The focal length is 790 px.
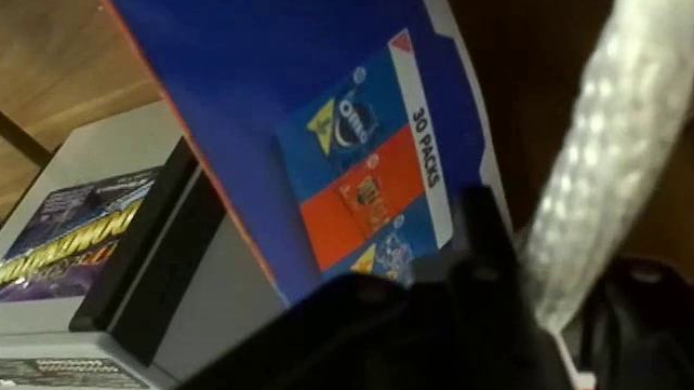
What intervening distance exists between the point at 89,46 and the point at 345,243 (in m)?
0.407

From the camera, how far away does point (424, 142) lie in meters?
0.246

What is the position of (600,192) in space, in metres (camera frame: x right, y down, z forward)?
(0.038, 0.000, 0.119)

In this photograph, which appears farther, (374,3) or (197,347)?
(197,347)

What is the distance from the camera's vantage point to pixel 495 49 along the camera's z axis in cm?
42.7

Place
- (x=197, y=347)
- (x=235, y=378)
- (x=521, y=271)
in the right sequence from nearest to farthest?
(x=235, y=378), (x=521, y=271), (x=197, y=347)

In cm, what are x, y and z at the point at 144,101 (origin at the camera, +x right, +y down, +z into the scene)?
(-15.4, -7.2, 60.5)

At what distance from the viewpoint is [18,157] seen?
2.455 ft

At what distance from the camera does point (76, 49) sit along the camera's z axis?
585mm

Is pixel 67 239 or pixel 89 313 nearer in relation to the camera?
pixel 89 313

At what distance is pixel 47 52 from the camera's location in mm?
600

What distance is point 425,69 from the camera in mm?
235

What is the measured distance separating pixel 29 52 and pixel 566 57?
408 millimetres

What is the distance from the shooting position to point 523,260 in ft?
0.450

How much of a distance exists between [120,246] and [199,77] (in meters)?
0.293

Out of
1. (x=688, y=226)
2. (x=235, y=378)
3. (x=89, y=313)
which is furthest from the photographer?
(x=89, y=313)

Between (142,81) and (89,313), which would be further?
(142,81)

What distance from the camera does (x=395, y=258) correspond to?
0.256m

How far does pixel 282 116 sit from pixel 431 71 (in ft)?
0.189

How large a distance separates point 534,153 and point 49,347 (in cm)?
27.8

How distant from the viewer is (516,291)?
4.84 inches

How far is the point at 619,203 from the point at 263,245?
0.387 feet

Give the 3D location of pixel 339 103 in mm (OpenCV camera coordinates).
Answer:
(-2, -25, 214)
